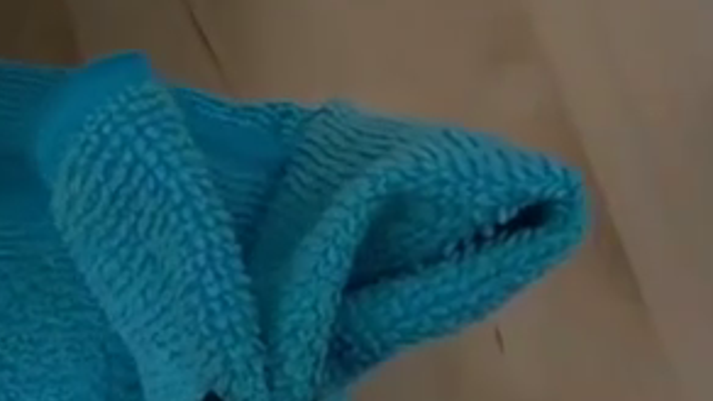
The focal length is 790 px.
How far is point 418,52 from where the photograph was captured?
0.170 m

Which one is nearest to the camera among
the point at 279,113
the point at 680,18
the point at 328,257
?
the point at 328,257

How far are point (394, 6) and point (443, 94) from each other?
2.1cm

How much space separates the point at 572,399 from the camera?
0.162 metres

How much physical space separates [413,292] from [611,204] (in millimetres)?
74

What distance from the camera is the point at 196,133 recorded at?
11.8cm

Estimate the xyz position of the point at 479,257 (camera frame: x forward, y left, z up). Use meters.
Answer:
(0.113, -0.016, -0.008)

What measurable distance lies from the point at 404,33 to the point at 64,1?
7.0 centimetres

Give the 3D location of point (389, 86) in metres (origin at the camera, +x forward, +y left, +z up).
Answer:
(0.168, -0.006, 0.023)

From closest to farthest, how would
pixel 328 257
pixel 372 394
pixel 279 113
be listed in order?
pixel 328 257 < pixel 279 113 < pixel 372 394

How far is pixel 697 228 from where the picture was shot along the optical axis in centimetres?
17.1

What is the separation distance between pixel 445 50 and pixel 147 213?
0.085 meters

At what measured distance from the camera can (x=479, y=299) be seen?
0.113 m

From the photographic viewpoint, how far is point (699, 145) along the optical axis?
175 millimetres

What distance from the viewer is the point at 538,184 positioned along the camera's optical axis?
0.375 ft

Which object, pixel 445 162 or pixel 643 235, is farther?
pixel 643 235

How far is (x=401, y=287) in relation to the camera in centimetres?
10.9

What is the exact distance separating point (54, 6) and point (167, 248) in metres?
0.083

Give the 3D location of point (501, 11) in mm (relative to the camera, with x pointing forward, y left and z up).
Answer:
(174, -28, 38)

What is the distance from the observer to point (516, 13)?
175 millimetres

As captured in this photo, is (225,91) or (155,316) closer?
(155,316)

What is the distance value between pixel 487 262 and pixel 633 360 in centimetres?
6.7

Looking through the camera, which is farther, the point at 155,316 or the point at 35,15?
the point at 35,15
